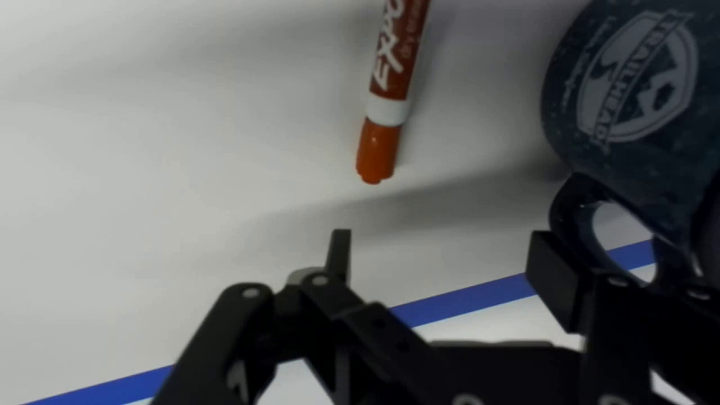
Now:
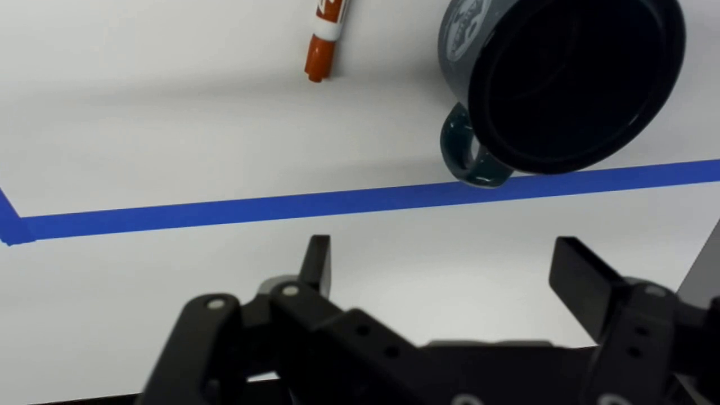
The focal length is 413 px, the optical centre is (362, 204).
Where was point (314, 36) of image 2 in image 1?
[368, 120]
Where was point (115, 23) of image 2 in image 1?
[66, 150]
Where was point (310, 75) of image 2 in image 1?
[364, 175]
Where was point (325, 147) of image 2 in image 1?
[386, 255]
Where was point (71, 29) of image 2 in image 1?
out of view
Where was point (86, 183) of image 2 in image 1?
[58, 360]
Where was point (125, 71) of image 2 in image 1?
[92, 212]
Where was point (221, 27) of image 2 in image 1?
[230, 129]
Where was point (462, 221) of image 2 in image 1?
hidden
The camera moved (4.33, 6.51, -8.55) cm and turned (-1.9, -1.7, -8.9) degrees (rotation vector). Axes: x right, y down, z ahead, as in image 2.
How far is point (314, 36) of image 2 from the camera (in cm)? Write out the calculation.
Match in image 1: (368, 120)
Lens distortion: small
With the camera's turn undone = (368, 120) rotated by (1.9, 1.7, 8.9) degrees = (394, 108)
Disparity in x = 394 − 314 = 80 px
Pixels from centre = 394 − 362 = 32 px
Depth = (focal length × move right − pixels from centre × move ahead) ÷ disparity = (413 × 4.33 − 32 × (-8.55)) ÷ 80 = (1788.29 − (-273.6)) ÷ 80 = 2061.89 ÷ 80 = 25.8 cm
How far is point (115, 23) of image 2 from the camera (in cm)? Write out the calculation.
Match in image 1: (66, 150)
Lens distortion: small
With the camera's turn undone = (66, 150) rotated by (1.9, 1.7, 8.9) degrees = (95, 94)
Disparity in y = 94 − 23 = 71 px
Pixels from centre = 94 − 204 = -110 px
Depth = (focal length × move down − pixels from centre × move ahead) ÷ disparity = (413 × 6.51 − (-110) × (-8.55)) ÷ 71 = (2688.63 − 940.5) ÷ 71 = 1748.13 ÷ 71 = 24.6 cm
